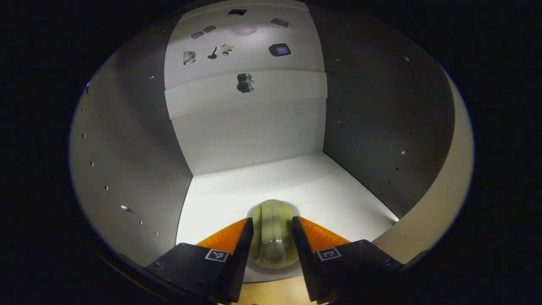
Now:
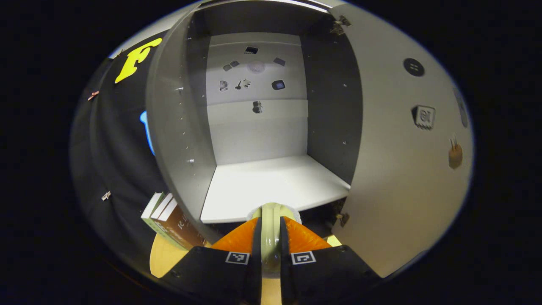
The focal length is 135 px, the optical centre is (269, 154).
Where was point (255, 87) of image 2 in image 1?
[241, 54]
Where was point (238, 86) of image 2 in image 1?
[212, 55]
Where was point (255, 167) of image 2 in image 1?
[249, 180]
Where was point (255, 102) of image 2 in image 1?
[242, 75]
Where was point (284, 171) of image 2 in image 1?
[296, 189]
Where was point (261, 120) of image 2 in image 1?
[254, 103]
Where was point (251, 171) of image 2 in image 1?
[243, 189]
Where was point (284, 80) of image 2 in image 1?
[288, 43]
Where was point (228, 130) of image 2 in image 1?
[201, 124]
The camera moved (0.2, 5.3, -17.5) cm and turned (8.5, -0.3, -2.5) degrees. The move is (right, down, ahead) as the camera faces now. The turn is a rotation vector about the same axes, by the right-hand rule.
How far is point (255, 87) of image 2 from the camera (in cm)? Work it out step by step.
Same point in image 1: (241, 54)
Lens distortion: too large to triangulate
Estimated depth ≈ 41.1 cm
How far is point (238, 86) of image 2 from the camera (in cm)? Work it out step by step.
Same point in image 1: (212, 55)
Lens distortion: too large to triangulate
Estimated depth ≈ 39.8 cm
